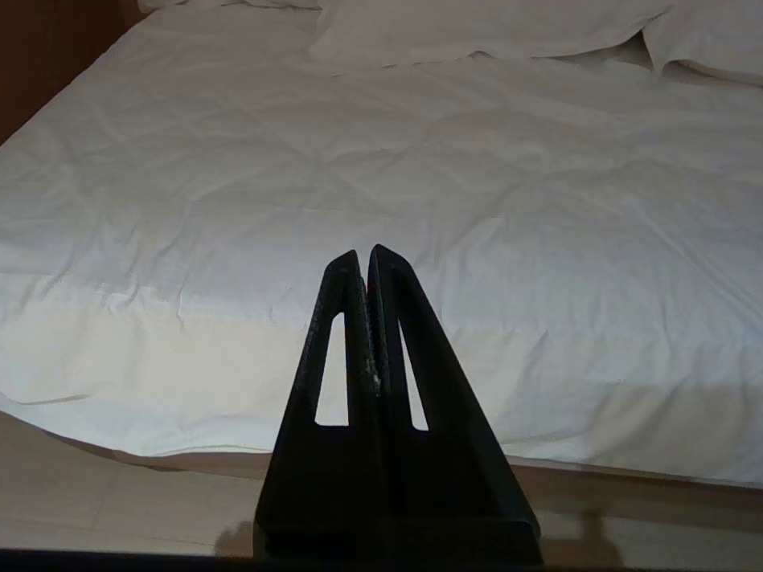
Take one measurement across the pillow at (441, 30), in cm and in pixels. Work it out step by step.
True span ≈ 58.2 cm
Endpoints: (318, 30), (639, 30)
Span in pixels = 639 − 318 = 321 px
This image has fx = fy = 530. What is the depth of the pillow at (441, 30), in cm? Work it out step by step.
Distance from the camera = focal length × true span / span in pixels = 530 × 58.2 / 321 = 96.1 cm
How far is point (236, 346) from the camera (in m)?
0.60
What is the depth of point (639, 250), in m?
0.58
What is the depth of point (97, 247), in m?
0.62
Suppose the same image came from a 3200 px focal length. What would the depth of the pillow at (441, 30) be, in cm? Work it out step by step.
Distance from the camera = focal length × true span / span in pixels = 3200 × 58.2 / 321 = 580.2 cm
